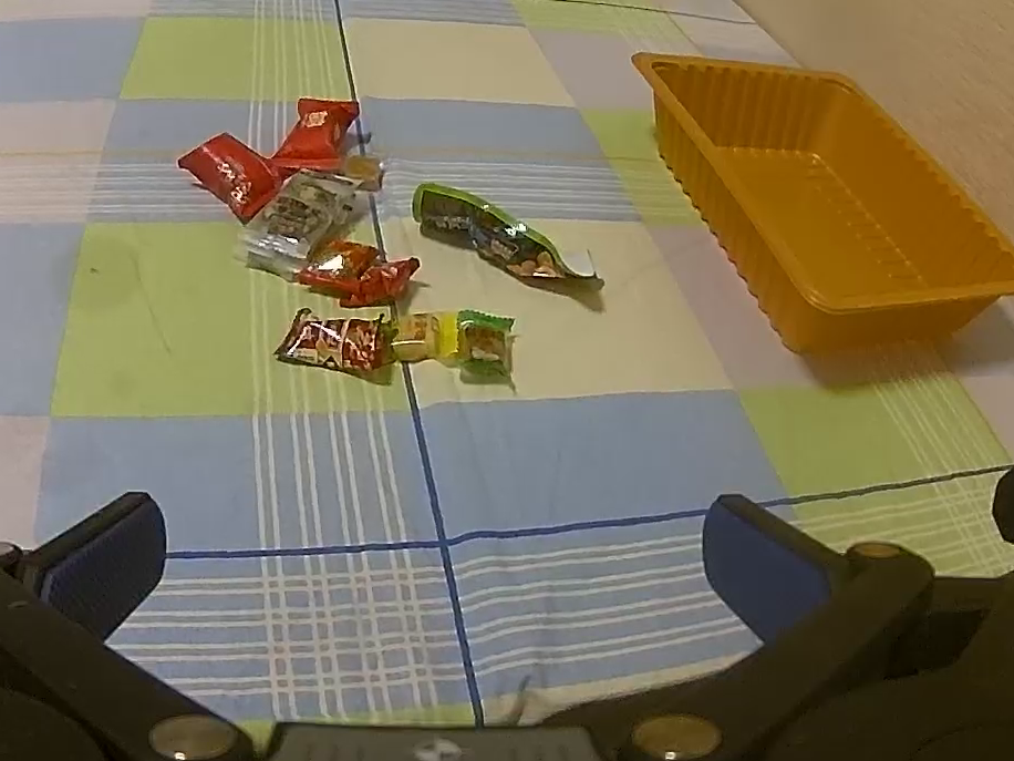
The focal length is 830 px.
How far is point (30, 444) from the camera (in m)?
0.343
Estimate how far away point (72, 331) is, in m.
0.396
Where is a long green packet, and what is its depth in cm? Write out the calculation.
Position in the image: (447, 211)
Edges: (414, 195), (594, 284)
Apparent span = √((594 − 414)² + (284 − 195)²) = 201 px
Actual span ≈ 11.2 cm
Distance = focal length × actual span / apparent span = 830 × 11.2 / 201 = 46.2 cm
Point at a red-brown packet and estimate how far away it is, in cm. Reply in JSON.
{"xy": [226, 166], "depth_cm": 47.6}
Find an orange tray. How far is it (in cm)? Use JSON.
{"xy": [847, 232], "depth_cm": 55.1}
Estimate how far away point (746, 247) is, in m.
0.471
